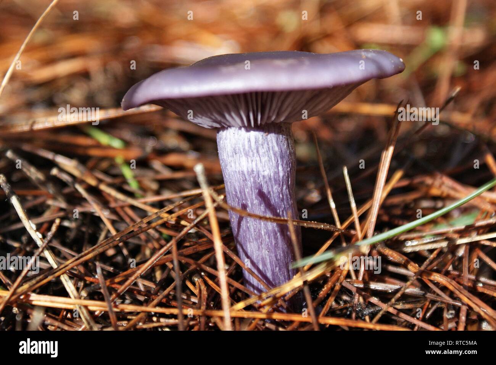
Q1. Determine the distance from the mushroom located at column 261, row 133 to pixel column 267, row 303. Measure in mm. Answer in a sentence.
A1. The actual distance between the mushroom located at column 261, row 133 and pixel column 267, row 303 is close to 40 mm.

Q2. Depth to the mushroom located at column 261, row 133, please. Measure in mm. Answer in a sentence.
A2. The camera sees the mushroom located at column 261, row 133 at a depth of 128 mm.

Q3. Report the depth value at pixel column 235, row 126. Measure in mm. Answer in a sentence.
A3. Along the camera's viewing axis, pixel column 235, row 126 is 128 mm out.

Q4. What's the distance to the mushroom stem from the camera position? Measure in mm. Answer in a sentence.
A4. In this image, the depth of the mushroom stem is roughly 132 mm.

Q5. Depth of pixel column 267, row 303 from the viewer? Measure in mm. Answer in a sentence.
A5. The z-distance from the camera to pixel column 267, row 303 is 127 mm.

